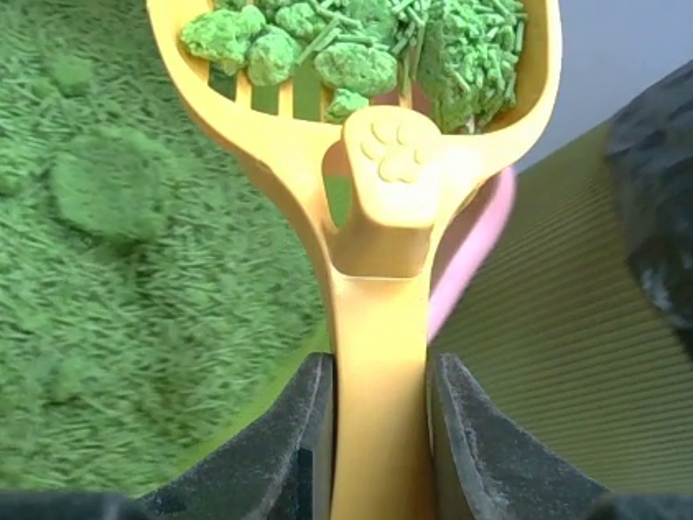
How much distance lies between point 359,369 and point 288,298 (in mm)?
258

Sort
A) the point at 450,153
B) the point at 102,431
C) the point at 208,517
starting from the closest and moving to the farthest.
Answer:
1. the point at 208,517
2. the point at 450,153
3. the point at 102,431

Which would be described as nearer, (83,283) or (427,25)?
(427,25)

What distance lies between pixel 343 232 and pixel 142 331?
0.208m

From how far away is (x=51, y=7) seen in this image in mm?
345

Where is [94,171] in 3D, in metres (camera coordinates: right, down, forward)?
(-0.108, -0.037, 0.316)

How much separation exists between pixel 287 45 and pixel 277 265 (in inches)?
8.71

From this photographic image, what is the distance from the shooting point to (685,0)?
601mm

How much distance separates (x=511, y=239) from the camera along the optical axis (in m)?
0.407

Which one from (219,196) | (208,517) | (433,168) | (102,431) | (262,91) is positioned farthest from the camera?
(219,196)

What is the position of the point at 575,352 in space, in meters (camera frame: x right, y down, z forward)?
(0.119, 0.048, 0.363)

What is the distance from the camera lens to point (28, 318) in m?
0.291

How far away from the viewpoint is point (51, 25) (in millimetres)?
341

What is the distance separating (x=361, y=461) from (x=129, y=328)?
21.5 cm

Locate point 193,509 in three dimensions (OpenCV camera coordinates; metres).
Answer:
(-0.015, 0.025, 0.070)

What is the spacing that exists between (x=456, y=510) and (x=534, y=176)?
40.3 centimetres

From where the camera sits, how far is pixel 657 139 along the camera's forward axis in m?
0.339

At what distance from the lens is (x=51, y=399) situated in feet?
0.933

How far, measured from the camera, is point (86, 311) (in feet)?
1.017

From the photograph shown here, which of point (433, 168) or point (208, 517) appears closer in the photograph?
point (208, 517)

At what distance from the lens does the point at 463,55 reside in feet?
0.607

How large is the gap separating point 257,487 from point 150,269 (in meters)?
0.267

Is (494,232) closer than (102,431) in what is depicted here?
No
